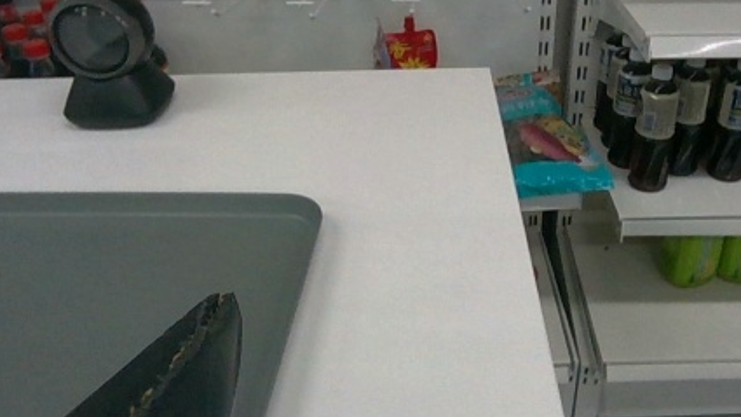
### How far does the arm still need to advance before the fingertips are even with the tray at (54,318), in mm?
252 millimetres

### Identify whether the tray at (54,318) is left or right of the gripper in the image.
left

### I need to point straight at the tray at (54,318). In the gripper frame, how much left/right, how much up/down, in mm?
267 millimetres to the left, 246 millimetres down

